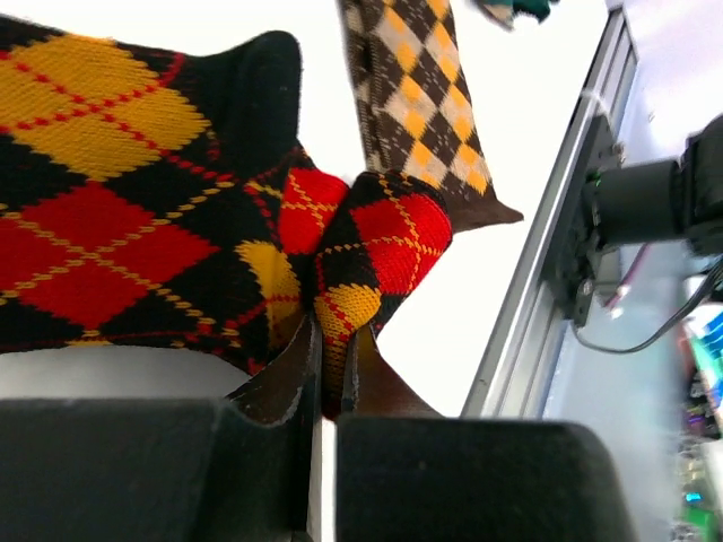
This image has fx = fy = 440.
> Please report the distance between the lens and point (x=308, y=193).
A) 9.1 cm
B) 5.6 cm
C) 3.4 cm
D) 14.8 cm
D)
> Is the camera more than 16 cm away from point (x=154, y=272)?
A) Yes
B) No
B)
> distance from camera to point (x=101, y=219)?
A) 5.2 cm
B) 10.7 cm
B)
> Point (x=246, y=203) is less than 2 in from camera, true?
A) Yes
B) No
B)
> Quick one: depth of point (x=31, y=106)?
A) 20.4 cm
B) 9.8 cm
B)
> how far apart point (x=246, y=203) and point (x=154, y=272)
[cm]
3.0 cm.
